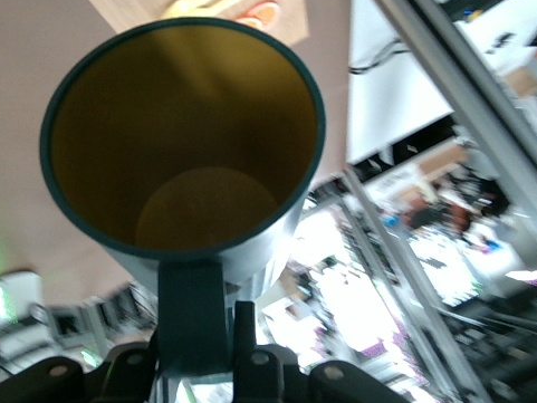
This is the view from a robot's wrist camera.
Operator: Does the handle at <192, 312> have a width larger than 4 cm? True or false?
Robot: False
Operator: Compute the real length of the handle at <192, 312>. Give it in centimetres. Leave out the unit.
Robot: 2.8
